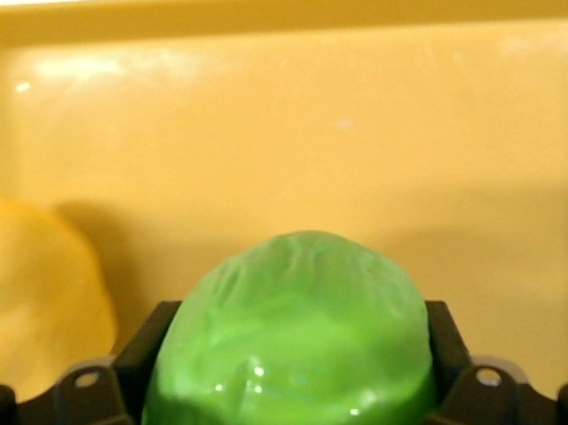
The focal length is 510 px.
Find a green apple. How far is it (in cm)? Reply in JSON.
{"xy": [293, 344], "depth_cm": 10.6}
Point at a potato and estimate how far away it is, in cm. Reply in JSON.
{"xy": [13, 290], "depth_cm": 16.3}
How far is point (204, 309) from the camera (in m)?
0.116
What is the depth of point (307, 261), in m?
0.122
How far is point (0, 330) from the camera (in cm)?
15.9
